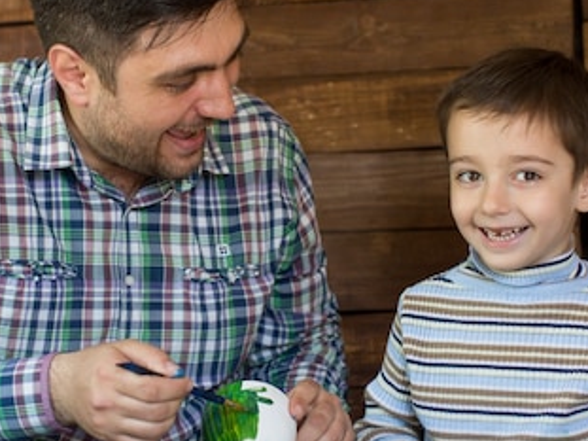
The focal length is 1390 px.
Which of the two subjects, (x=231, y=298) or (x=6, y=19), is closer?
(x=231, y=298)

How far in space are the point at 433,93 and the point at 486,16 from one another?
0.58 ft

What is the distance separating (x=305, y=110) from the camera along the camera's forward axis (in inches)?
106

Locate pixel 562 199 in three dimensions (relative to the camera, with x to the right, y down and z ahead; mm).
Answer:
(383, -30, 1992)

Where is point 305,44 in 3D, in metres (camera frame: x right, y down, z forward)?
(0.02, -0.34, 2.69)

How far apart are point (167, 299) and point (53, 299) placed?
0.18 m

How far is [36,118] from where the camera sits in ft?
7.06

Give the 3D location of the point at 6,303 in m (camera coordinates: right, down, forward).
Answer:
(-0.43, 0.13, 2.08)

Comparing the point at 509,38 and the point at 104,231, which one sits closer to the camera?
the point at 104,231

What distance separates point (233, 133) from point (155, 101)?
0.24 metres

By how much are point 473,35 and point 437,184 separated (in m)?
0.29

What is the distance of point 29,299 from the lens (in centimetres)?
210

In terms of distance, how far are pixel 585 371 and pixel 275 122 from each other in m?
0.73

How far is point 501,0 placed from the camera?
2623 millimetres

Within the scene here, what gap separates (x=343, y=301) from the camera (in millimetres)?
2676

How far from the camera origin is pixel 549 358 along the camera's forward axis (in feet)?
6.37

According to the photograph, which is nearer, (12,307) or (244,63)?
(12,307)

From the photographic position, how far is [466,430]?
1.96 metres

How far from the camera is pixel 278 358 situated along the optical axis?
2.30m

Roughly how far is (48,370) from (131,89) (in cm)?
53

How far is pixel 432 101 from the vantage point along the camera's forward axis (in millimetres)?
2637
